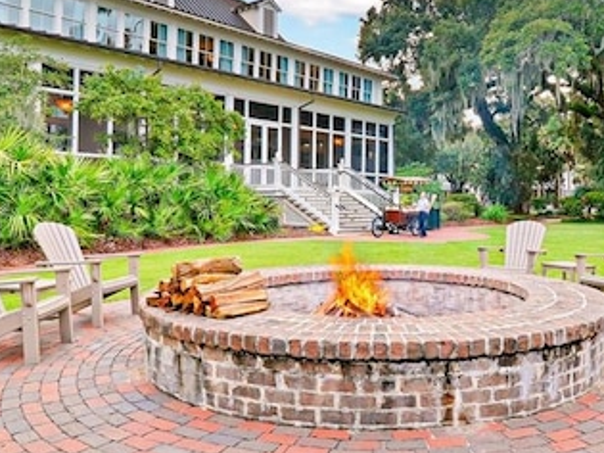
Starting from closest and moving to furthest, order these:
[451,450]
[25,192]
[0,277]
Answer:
[451,450]
[0,277]
[25,192]

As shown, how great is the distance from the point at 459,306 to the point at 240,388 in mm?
2596

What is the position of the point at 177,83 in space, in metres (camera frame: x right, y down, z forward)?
(-4.17, -4.97, 21.36)

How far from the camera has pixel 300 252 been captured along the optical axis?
40.0ft

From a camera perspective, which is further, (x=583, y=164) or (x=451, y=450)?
(x=583, y=164)

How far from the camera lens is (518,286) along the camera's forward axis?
194 inches

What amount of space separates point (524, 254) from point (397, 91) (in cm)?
3232

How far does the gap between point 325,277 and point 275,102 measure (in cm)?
1965

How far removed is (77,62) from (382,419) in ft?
60.6

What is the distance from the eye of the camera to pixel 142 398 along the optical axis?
3.93 m

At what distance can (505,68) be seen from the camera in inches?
854

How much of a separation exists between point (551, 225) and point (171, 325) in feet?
62.5

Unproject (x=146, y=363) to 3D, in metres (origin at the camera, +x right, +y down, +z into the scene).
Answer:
(-1.05, 0.95, 4.44)

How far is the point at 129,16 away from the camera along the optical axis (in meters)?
21.2

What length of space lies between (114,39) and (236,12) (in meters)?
7.29

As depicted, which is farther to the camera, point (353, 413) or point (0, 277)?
point (0, 277)

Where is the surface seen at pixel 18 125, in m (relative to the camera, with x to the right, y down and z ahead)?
(-6.31, -2.32, 14.58)

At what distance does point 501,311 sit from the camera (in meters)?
3.88

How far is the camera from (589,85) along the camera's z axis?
22303 mm

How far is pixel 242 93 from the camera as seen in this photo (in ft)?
77.5

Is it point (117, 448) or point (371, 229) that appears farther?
point (371, 229)

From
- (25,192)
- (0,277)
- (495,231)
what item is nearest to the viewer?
(0,277)

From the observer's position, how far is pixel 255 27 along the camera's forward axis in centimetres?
2602
